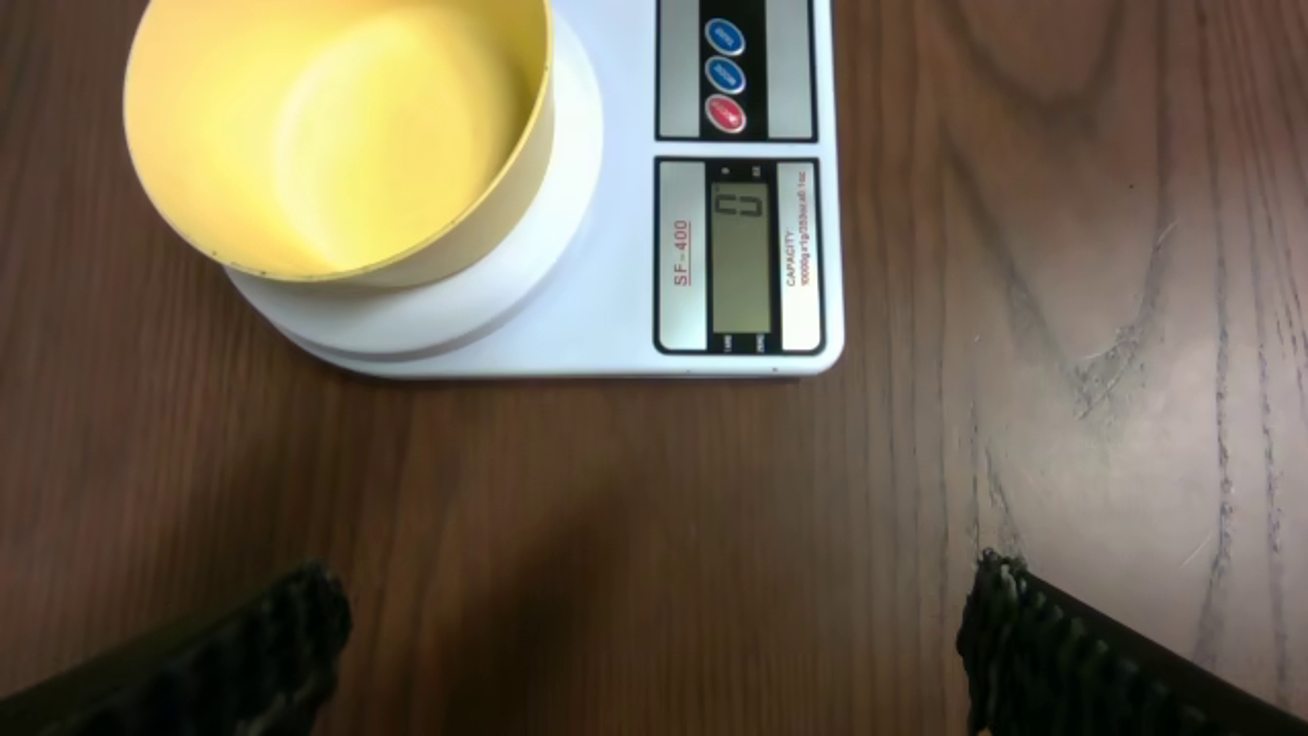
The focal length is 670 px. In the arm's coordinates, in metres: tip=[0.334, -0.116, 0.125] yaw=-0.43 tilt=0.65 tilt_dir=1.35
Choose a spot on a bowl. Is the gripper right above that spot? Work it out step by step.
Bowl: at (336, 133)
Going straight down, the gripper lands at: (714, 538)
Gap right in the image ≈ -0.120 m
Gap up in the image ≈ 0.129 m
Image right, in the arm's axes = (cos(yaw), sin(yaw)) = (cos(-0.43), sin(-0.43)) = (0.909, -0.417)
Image up, in the arm's axes = (-sin(yaw), cos(yaw)) = (0.417, 0.909)
Move = gap right × image right + gap up × image up = -0.120 × (0.909, -0.417) + 0.129 × (0.417, 0.909) = (-0.055, 0.167) m
New position = tip + move = (0.334, -0.116) + (-0.055, 0.167) = (0.279, 0.051) m
Distance to move = √((-0.055)² + 0.167²) = 0.176 m
Lined up (within 0.02 m)? 0.176 ≥ 0.02, so no
